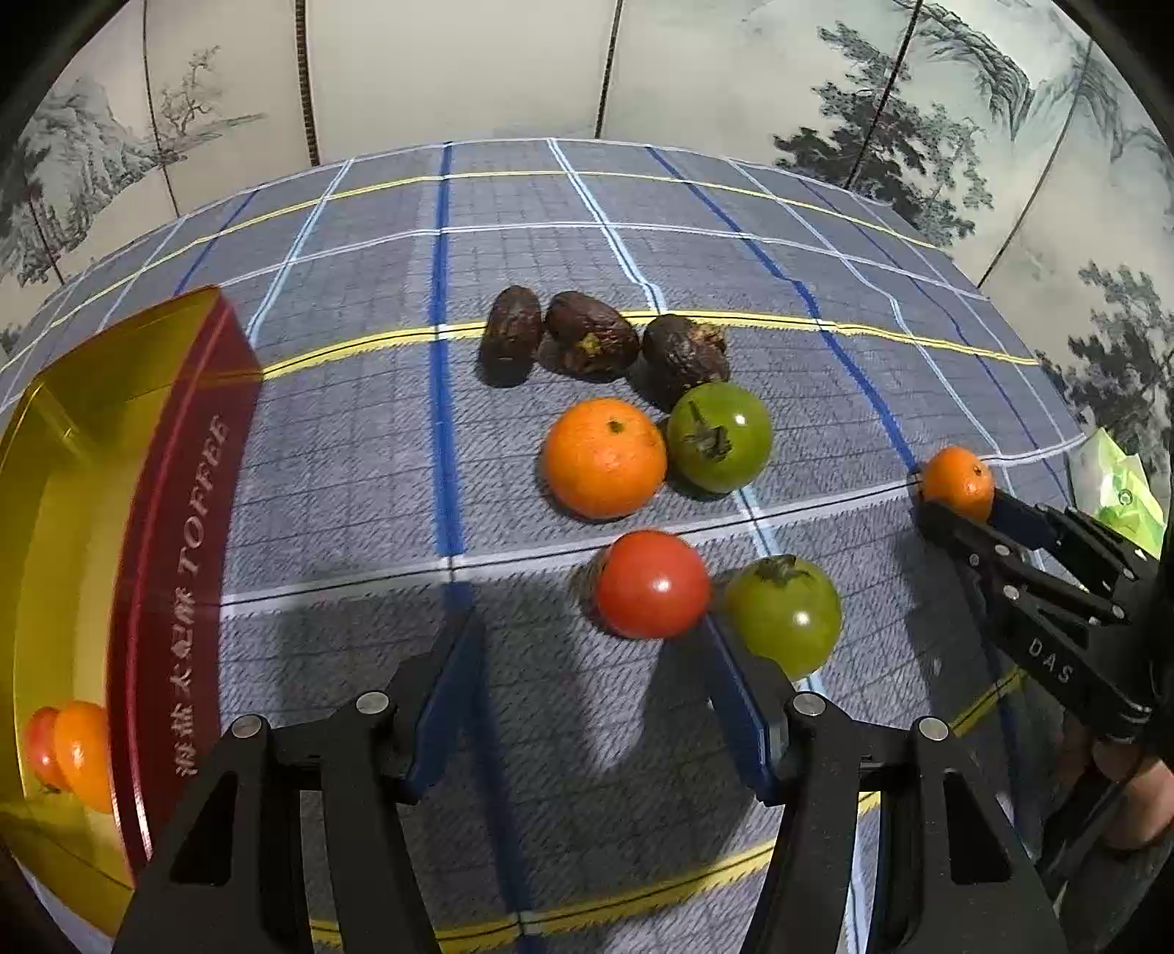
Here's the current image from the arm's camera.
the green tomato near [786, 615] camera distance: 10 cm.
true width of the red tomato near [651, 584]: 3 cm.
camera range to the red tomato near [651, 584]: 11 cm.
